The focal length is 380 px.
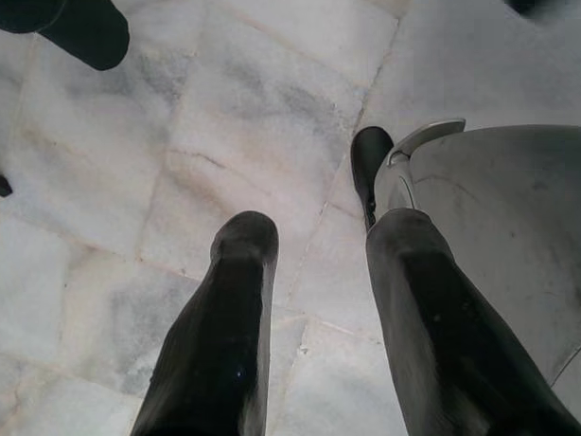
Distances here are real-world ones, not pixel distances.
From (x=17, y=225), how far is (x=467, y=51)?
751mm

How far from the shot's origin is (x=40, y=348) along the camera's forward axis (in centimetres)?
65.5

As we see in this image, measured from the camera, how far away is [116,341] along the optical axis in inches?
25.31

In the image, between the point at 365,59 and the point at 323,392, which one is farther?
the point at 323,392

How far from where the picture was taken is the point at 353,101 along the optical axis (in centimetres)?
55.7

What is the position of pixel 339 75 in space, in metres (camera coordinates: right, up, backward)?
(0.071, 0.207, -0.552)

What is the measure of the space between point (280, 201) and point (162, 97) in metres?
0.239

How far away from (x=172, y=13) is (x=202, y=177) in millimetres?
242

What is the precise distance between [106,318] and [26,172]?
0.886 feet

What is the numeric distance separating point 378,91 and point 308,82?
0.103 m

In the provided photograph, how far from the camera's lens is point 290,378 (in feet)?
2.073

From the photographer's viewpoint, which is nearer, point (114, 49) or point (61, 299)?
point (114, 49)

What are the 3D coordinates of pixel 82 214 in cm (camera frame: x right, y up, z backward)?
(-33.6, 0.5, -61.4)

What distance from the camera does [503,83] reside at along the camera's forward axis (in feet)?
1.760

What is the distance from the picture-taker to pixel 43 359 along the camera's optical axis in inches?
25.89

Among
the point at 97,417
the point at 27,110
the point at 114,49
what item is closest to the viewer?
the point at 114,49

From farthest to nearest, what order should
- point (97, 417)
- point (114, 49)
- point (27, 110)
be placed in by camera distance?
point (97, 417), point (27, 110), point (114, 49)

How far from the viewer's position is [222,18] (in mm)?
549

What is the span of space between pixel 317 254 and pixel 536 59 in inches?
16.60

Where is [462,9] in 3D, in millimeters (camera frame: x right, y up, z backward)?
(240, 292, -525)

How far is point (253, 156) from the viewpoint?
0.580m

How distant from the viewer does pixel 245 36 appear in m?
0.551

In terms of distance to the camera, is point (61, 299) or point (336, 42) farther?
point (61, 299)
